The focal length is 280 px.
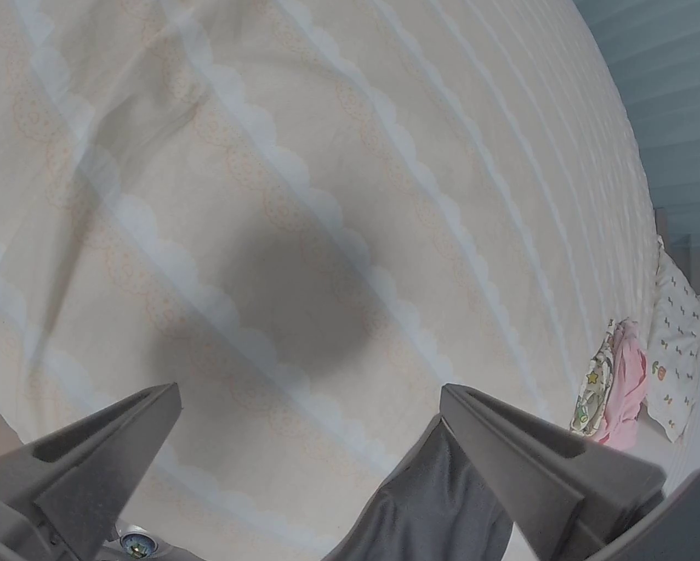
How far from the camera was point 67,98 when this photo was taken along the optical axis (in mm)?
75

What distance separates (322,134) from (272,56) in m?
0.055

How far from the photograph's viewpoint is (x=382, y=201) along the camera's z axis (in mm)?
171

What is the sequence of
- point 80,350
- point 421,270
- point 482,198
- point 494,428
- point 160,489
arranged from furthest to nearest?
point 482,198, point 421,270, point 160,489, point 80,350, point 494,428

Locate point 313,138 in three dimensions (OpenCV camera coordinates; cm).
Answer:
(-1.9, -7.8, 14.5)

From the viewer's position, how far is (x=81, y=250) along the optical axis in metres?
0.091

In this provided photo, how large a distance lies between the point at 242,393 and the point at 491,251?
213 millimetres

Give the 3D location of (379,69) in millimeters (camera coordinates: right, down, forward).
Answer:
(24, -142, 165)

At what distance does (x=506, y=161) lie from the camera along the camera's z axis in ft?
0.781

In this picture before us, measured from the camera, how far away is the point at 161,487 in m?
0.116

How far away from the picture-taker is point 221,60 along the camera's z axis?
11.2 cm

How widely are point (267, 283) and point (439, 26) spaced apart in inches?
10.48

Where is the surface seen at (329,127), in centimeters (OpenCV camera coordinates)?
(-1.0, -8.7, 15.0)

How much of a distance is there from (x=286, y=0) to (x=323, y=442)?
27.9cm

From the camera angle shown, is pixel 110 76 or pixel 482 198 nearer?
pixel 110 76

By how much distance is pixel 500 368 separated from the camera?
0.818 ft

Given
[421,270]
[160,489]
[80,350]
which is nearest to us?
[80,350]

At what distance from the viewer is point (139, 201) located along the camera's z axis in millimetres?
102

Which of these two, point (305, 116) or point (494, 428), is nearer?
point (494, 428)

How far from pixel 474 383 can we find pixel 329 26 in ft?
0.943

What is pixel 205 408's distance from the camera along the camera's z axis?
0.126 m

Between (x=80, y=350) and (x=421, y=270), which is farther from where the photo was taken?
(x=421, y=270)

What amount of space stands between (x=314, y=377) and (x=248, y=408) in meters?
0.040
